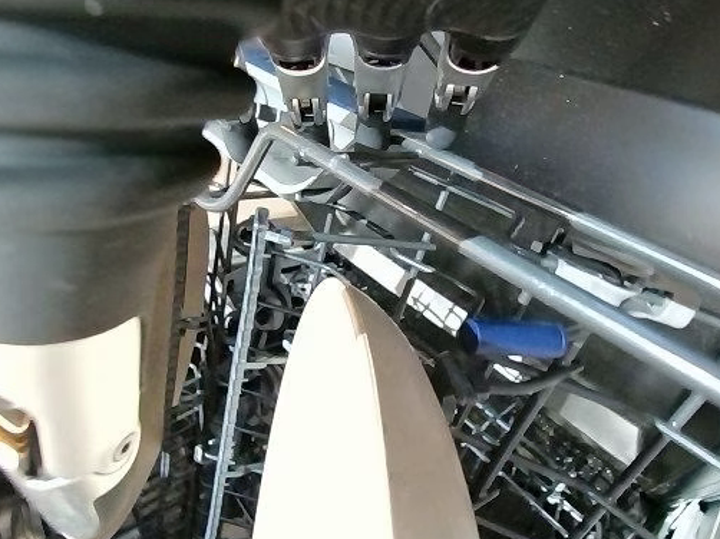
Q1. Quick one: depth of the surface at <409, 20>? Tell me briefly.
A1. Relative to the camera, the surface at <409, 20> sits at a depth of 8 centimeters.

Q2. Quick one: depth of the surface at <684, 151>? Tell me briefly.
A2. Relative to the camera, the surface at <684, 151> sits at a depth of 17 centimeters.

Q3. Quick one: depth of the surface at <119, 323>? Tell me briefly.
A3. Relative to the camera, the surface at <119, 323> sits at a depth of 8 centimeters.

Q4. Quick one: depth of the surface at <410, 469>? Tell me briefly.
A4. Relative to the camera, the surface at <410, 469> sits at a depth of 9 centimeters.

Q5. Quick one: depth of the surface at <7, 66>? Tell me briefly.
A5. Relative to the camera, the surface at <7, 66> sits at a depth of 4 centimeters.

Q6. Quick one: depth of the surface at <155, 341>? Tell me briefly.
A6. Relative to the camera, the surface at <155, 341> sits at a depth of 9 centimeters.

